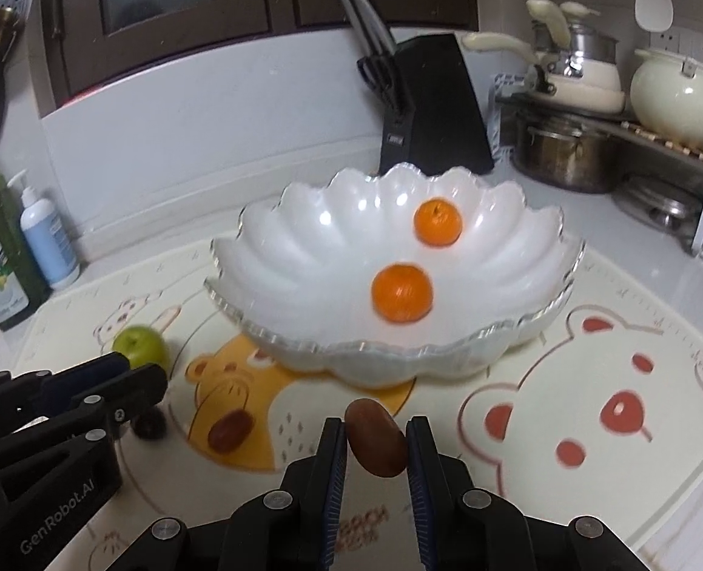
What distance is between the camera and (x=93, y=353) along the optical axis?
0.307 metres

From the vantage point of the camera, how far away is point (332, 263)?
1.188ft

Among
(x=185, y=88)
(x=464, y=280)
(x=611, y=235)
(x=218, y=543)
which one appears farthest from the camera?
(x=185, y=88)

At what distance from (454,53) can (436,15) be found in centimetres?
23.2

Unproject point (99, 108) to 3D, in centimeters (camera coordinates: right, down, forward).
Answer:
(-36.2, -26.6, 40.4)

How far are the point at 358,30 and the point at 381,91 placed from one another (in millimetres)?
102

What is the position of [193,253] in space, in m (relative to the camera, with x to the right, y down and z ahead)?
(-0.200, -0.044, 0.444)

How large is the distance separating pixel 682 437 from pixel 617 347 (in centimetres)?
9.4

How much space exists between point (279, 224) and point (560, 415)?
295 millimetres

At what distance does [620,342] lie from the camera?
0.796 feet

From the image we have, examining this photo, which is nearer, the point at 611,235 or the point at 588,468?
the point at 588,468

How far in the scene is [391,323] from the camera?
0.279 metres

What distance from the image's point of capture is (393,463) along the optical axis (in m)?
0.102

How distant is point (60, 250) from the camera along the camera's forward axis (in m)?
0.418

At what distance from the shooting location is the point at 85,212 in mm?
467

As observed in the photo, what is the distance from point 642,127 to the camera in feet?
1.241

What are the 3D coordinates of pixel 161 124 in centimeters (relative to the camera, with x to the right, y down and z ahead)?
(-27.7, -24.1, 45.9)

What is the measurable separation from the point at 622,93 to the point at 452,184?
38.1cm

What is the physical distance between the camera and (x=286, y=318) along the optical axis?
291mm

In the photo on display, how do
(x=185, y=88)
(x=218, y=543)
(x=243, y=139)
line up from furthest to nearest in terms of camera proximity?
(x=243, y=139) > (x=185, y=88) > (x=218, y=543)

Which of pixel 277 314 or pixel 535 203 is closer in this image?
pixel 277 314

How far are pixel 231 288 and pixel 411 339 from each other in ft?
0.447

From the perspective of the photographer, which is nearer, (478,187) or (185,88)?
(478,187)
